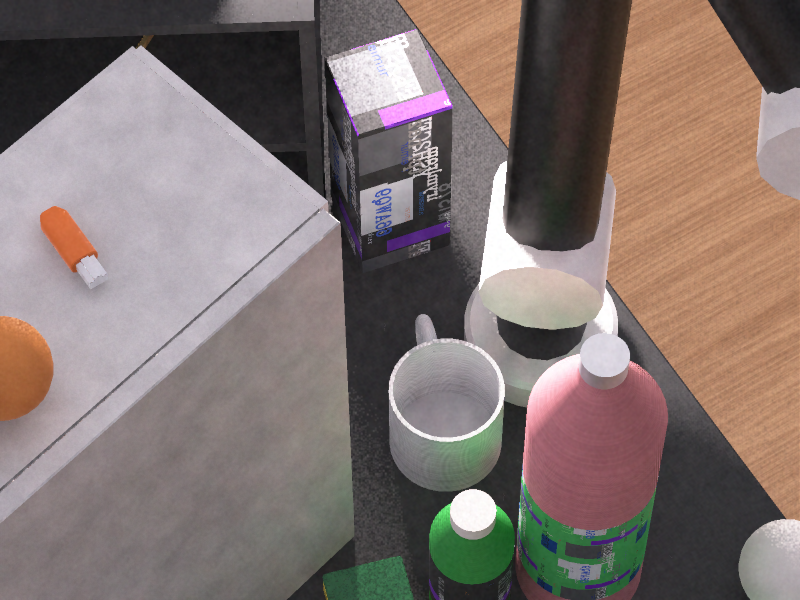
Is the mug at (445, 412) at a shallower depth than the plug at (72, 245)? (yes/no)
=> No
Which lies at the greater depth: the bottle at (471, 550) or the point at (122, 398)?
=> The bottle at (471, 550)
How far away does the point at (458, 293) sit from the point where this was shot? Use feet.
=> 6.7 ft
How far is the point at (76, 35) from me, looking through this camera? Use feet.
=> 5.9 ft
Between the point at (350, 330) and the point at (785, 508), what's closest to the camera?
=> The point at (350, 330)
